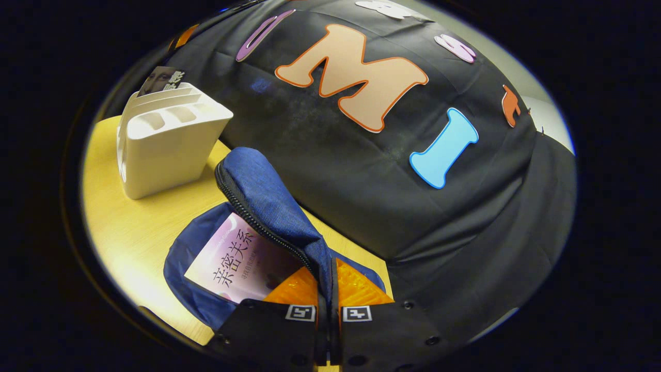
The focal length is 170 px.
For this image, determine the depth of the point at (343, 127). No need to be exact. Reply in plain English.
433 millimeters from the camera.
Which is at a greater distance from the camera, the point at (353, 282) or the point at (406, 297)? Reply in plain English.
I'd go with the point at (406, 297).
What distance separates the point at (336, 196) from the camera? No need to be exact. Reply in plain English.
That's 514 millimeters.
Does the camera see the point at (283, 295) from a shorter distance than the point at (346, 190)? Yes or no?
Yes.
